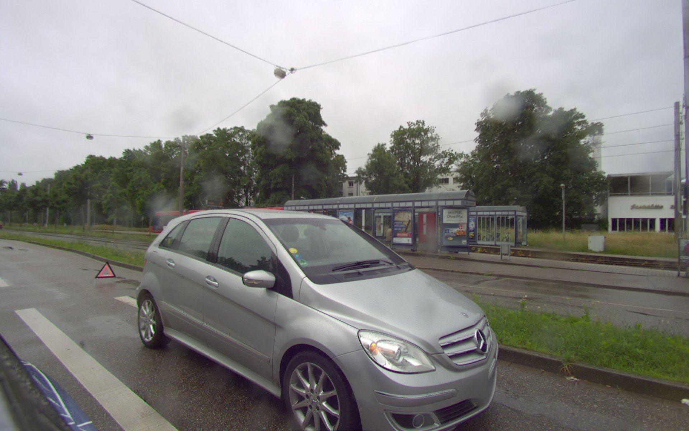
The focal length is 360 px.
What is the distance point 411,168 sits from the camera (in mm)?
64183

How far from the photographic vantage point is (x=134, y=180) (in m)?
73.1

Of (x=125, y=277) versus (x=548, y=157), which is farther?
(x=548, y=157)

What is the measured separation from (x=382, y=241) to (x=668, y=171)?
4946cm

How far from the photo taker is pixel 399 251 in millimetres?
3761

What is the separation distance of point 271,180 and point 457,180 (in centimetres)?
3278

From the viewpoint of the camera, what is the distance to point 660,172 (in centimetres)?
3879

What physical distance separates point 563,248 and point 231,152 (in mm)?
46785

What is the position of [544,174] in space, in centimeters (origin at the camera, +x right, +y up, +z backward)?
(2425, 455, -4228)

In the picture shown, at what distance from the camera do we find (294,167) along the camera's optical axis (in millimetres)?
49649

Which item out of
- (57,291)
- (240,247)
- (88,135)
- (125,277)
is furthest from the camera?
(88,135)

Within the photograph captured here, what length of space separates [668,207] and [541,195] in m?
12.2

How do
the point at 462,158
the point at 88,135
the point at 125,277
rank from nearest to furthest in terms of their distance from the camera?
the point at 125,277 < the point at 88,135 < the point at 462,158

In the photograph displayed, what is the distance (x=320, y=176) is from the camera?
2010 inches

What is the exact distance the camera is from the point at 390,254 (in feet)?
12.1

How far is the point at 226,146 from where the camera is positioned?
58.3 meters

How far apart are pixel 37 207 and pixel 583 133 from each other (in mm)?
86254

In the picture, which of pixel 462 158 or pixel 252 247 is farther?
pixel 462 158

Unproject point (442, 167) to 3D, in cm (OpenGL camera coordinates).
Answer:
(1931, 843, -6693)

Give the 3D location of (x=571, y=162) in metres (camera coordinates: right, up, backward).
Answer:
(26.89, 5.82, -41.39)

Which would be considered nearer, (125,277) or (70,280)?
(70,280)

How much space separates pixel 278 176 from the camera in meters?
46.8

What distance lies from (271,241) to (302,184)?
1870 inches
